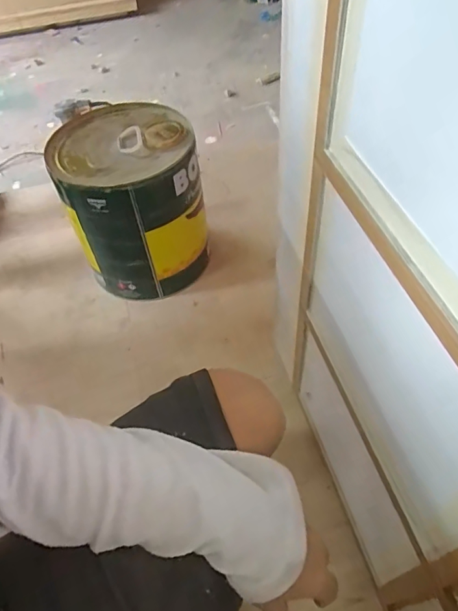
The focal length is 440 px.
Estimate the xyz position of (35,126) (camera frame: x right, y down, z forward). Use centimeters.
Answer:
(-69.9, -64.5, 157.3)

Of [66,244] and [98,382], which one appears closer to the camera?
[98,382]

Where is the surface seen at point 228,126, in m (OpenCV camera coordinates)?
(-0.001, -0.603, 1.471)

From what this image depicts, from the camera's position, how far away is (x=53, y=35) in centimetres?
204.8

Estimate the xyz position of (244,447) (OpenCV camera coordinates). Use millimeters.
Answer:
(13, 121, 373)

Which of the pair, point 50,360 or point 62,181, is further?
point 50,360

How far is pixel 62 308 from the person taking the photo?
0.92 m

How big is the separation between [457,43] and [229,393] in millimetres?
610

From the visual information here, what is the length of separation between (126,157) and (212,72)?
1175mm

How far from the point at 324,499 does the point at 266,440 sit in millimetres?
324

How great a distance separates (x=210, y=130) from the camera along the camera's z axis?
149.0 centimetres

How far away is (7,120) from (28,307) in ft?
3.26

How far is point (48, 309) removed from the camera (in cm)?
92.8

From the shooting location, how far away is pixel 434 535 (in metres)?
0.37

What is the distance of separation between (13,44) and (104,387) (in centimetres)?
197.9

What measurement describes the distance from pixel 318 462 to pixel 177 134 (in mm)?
603

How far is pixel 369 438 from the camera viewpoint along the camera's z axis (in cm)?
46.8

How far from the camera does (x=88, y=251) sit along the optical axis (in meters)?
0.87

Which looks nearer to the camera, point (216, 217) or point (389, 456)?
point (389, 456)

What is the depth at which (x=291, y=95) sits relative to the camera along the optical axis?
462mm

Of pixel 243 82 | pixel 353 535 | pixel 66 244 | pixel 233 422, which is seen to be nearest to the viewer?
pixel 233 422

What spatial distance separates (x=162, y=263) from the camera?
85.3 centimetres

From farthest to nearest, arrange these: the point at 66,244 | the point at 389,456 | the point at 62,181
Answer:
the point at 66,244 → the point at 62,181 → the point at 389,456
